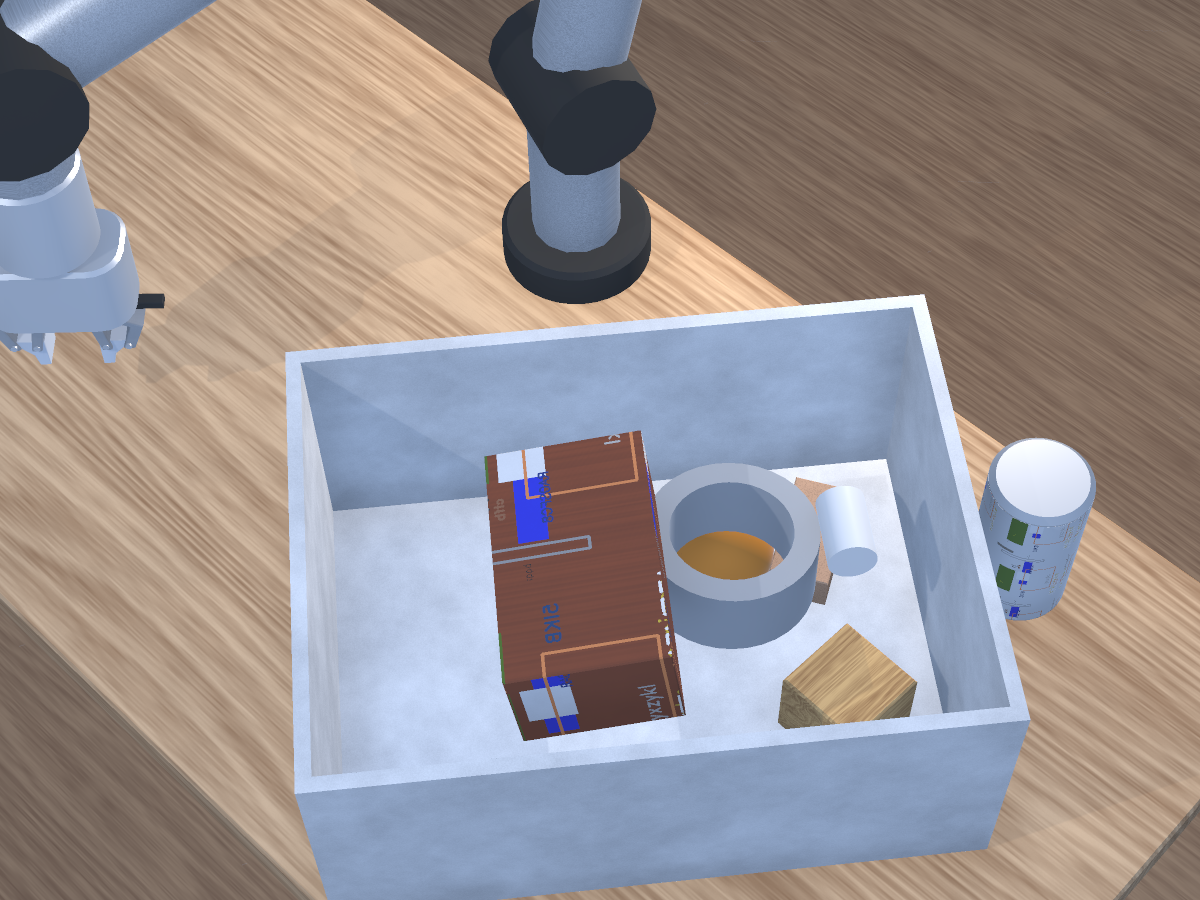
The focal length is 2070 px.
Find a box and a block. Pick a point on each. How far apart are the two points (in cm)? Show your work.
Box: pixel (581, 587), depth ≈ 115.3 cm
Block: pixel (845, 685), depth ≈ 126.3 cm
Difference across the image ≈ 17.4 cm
Depth difference = 126.3 - 115.3 = 11.0 cm
Total distance = √(difference across the image² + depth difference²) = √(17.4² + 11.0²) = 20.6 cm
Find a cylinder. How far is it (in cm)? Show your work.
Pixel: (846, 531)
Edge pixels: (837, 486), (855, 575)
Span in pixels = √((855 - 837)² + (575 - 486)²) = 91 px
Physical span ≈ 5.5 cm
Depth = focal length · physical span / span in pixels = 2070 · 5.5 / 91 = 125.1 cm
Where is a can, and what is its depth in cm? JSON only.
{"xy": [1035, 522], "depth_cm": 125.9}
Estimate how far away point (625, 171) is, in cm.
244.8
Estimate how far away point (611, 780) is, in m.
1.134
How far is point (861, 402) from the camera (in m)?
1.370
